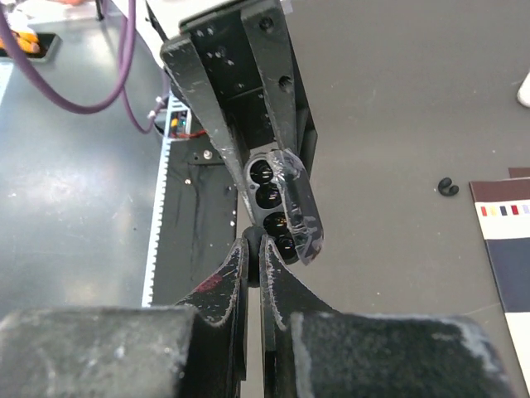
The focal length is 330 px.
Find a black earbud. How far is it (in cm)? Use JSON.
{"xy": [445, 188], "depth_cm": 45.4}
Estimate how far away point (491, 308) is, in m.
0.40
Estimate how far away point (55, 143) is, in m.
0.57
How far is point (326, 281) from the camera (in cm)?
43.4
